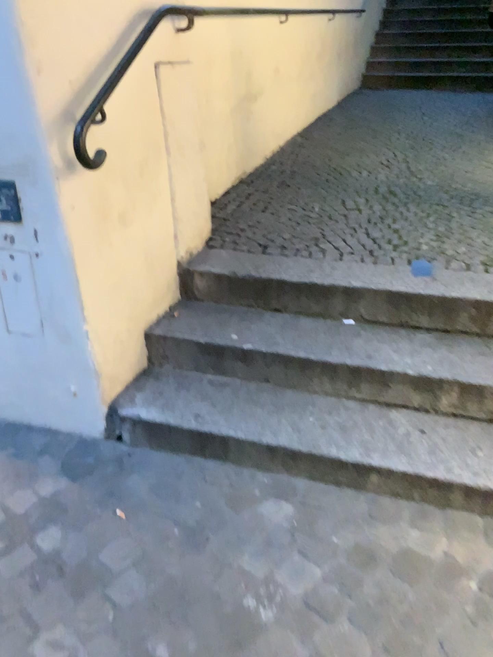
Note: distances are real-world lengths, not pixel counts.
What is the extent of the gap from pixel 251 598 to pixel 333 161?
117 inches

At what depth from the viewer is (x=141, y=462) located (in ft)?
5.85

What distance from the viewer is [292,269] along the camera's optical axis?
2.16 metres

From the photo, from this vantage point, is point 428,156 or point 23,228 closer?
point 23,228

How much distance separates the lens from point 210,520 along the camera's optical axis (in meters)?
1.56

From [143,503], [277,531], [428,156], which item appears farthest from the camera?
[428,156]

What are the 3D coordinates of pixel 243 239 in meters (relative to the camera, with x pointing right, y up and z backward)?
(-0.01, 0.37, -2.48)

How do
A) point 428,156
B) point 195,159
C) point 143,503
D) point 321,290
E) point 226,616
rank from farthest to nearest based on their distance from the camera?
point 428,156
point 195,159
point 321,290
point 143,503
point 226,616

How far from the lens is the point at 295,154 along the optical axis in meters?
3.86

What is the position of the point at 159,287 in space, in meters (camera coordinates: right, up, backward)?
(-0.33, 0.13, -2.13)

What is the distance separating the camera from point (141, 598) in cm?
134

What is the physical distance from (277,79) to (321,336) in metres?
2.51

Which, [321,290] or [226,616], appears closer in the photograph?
[226,616]

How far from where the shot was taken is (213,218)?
2.73m

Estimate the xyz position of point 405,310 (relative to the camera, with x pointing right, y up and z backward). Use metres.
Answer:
(0.59, 0.04, -2.02)

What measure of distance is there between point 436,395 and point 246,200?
1584 mm

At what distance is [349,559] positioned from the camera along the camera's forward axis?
1.43 metres

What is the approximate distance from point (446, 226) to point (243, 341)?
4.10ft

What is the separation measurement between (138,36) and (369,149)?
8.64 ft

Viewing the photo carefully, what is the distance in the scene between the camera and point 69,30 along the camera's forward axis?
59.0 inches

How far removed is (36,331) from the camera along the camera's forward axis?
1822 millimetres

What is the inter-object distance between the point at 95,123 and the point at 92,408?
92 centimetres

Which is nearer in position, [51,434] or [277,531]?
[277,531]
